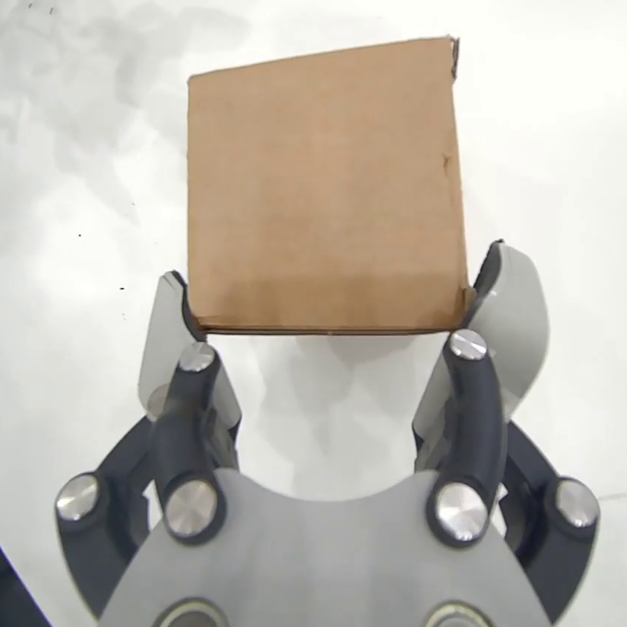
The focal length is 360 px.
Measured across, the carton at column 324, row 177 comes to 8cm.
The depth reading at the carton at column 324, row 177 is 10cm.
